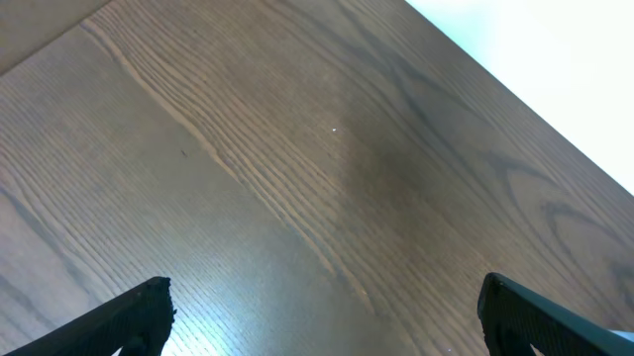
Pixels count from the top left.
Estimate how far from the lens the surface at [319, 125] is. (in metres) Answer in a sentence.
From where the picture was taken, the surface at [319, 125] is about 0.417 m away.

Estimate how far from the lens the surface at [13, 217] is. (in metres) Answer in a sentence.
From where the picture was taken, the surface at [13, 217] is about 0.351 m away.

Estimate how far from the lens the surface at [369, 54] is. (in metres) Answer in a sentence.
From where the picture was taken, the surface at [369, 54] is about 0.450 m away.

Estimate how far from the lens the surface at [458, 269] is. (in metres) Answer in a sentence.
From where the picture was taken, the surface at [458, 269] is about 0.394 m away.

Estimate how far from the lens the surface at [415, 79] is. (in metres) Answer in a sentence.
From where the picture was taken, the surface at [415, 79] is about 0.449 m away.

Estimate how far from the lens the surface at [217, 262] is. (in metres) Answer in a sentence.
From where the picture was taken, the surface at [217, 262] is about 0.364 m away.

